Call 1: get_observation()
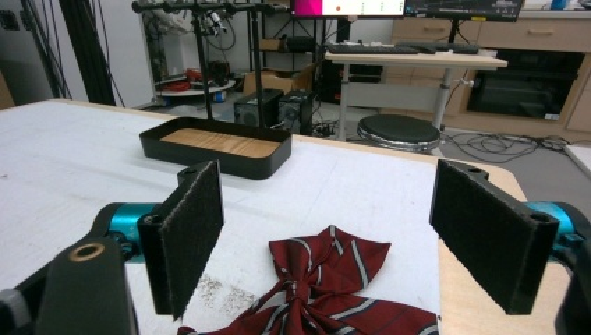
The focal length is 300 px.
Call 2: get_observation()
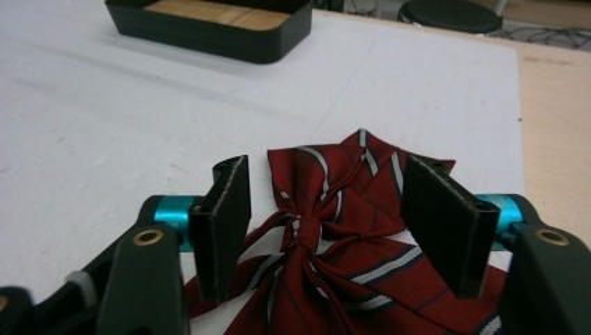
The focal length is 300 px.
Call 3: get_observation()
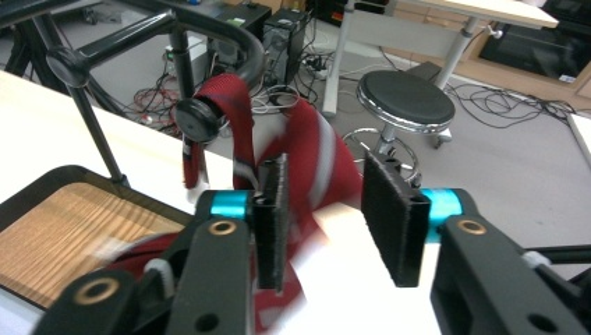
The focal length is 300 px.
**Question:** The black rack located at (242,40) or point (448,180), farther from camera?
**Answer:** point (448,180)

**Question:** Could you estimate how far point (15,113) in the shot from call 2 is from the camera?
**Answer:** 0.22 m, roughly.

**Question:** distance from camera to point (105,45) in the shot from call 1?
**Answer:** Approximately 2.03 m.

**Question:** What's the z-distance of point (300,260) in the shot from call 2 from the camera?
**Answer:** 0.12 m, roughly.

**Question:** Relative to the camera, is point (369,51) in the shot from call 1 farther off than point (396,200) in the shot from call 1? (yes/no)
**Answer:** yes

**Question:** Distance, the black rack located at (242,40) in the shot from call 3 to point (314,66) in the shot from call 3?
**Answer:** ~1.87 m

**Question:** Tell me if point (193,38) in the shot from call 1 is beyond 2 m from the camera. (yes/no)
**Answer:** yes

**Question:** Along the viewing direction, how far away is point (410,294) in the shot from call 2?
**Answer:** I'd estimate 0.12 m.

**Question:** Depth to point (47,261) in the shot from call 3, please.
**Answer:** It's roughly 0.22 m from the lens.

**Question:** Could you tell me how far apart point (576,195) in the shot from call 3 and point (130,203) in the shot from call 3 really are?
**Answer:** They're about 1.88 m apart.

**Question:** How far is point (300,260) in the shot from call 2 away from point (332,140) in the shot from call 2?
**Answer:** About 0.10 m, straight-line.

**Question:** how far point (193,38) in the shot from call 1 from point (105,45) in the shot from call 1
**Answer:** My estimate is 1.06 m.

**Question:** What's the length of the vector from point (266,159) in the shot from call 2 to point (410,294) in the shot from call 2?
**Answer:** I get 0.10 m.

